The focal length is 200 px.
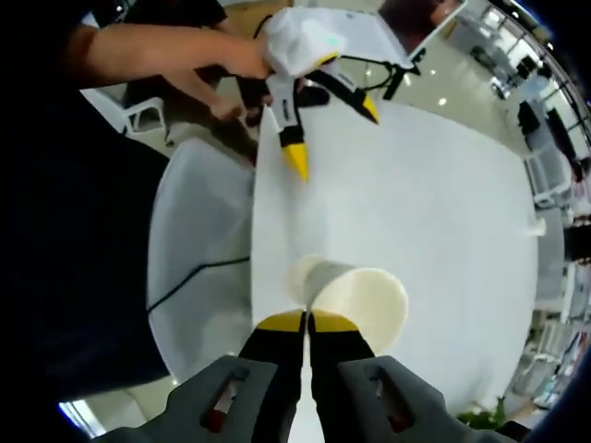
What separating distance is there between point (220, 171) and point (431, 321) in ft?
1.768

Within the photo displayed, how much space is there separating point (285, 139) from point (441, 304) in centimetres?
46.4

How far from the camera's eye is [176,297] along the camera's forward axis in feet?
0.754

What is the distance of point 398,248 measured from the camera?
0.365 m

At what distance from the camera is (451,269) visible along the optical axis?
362 millimetres

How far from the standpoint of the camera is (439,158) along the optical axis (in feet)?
1.336

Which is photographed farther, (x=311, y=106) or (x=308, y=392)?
(x=311, y=106)

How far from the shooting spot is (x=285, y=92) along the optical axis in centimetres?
18.3

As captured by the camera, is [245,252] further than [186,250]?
Yes

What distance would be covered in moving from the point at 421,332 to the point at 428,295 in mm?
89

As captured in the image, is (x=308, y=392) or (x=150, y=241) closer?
(x=150, y=241)

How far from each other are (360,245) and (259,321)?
0.802 feet

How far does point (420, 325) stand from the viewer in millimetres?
339

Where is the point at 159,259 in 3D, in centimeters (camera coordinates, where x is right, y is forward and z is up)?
(-20.1, 21.3, -4.8)

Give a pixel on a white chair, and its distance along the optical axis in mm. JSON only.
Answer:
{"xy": [199, 249], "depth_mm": 280}

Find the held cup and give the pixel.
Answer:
(362, 301)

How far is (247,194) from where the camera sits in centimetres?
38.1

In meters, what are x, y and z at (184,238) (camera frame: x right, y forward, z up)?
(-0.181, 0.254, -0.020)

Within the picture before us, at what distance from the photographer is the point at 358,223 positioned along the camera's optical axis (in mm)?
370
